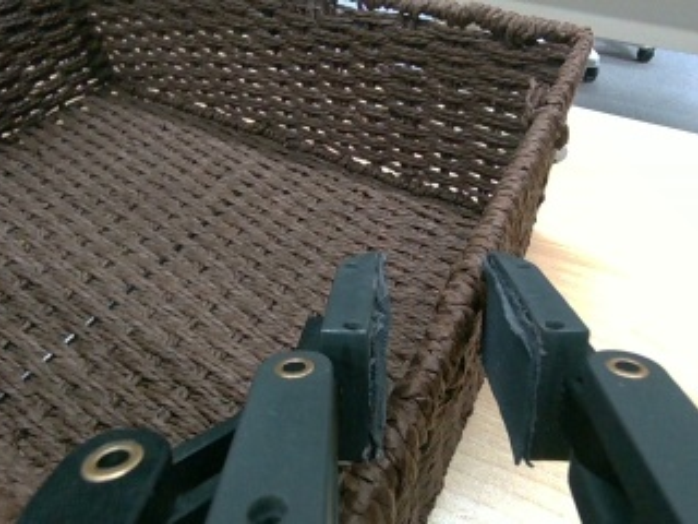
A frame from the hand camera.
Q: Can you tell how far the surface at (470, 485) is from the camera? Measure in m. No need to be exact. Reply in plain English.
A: The surface at (470, 485) lies at roughly 0.19m from the camera.
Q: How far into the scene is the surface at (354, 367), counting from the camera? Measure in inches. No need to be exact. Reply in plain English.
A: The camera is separated from the surface at (354, 367) by 3in.
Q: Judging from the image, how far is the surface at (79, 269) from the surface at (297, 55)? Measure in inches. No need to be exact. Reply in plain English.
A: The distance separating the surface at (79, 269) and the surface at (297, 55) is roughly 7in.
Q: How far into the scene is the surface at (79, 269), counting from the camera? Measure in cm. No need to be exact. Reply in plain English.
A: The surface at (79, 269) has a depth from the camera of 27cm.
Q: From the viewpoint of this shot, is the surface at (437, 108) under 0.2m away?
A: no
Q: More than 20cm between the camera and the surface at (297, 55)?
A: yes
